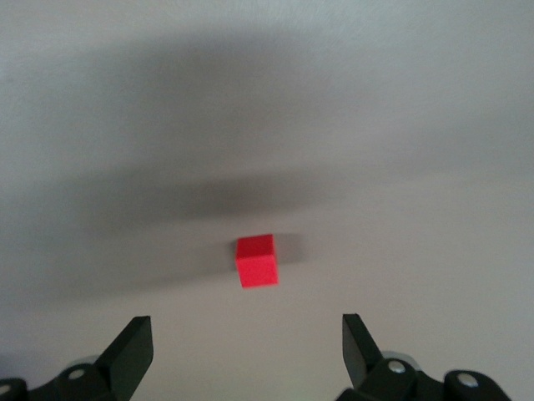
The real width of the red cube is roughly 3.6 cm.
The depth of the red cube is 29.9 cm.
